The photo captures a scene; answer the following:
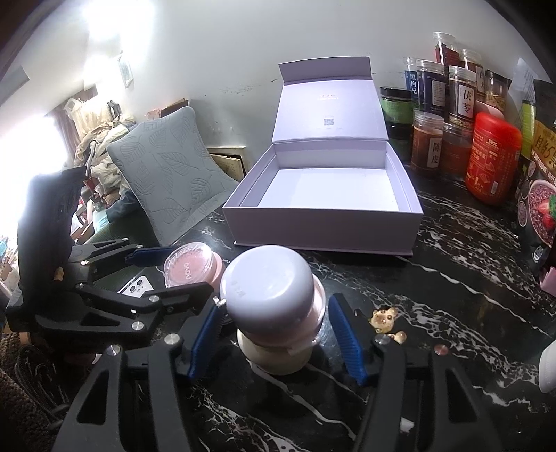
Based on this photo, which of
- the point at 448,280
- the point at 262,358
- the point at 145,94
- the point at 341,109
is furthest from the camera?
the point at 145,94

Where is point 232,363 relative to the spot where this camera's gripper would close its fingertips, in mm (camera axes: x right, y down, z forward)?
(-41, 75, 40)

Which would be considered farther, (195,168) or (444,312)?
(195,168)

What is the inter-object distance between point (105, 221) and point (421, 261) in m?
2.042

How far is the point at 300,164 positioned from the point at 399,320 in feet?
1.115

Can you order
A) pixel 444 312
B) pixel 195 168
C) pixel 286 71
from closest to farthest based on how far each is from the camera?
pixel 444 312 → pixel 286 71 → pixel 195 168

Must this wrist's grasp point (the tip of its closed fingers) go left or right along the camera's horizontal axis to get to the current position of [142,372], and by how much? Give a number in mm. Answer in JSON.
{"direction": "left", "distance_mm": 53}

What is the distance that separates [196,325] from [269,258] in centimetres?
5.1

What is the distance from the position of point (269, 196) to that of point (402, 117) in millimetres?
315

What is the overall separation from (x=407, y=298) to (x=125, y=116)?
2654 mm

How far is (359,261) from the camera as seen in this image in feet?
0.742

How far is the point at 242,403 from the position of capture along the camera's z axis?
0.139 metres

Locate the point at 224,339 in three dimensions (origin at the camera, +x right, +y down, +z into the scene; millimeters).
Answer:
(-50, 96, 188)

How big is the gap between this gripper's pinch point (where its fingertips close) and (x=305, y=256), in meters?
0.126

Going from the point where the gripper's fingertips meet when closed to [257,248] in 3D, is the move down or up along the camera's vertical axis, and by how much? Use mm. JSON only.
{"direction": "up", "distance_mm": 32}

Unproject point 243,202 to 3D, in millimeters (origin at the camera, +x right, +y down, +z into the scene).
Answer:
(-46, -54, 295)

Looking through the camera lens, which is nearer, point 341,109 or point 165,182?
point 341,109

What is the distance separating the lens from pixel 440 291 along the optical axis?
0.172m

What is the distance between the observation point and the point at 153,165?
0.724 m

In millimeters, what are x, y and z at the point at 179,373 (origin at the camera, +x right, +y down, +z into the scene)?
(-35, 47, 60)

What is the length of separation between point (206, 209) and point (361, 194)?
27.81 inches

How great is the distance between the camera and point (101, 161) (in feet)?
4.928

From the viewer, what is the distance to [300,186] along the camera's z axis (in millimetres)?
360

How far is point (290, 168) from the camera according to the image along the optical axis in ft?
1.377

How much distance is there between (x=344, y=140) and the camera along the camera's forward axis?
350 mm

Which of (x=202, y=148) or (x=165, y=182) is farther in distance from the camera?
(x=202, y=148)

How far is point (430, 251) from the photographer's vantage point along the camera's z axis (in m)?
0.211
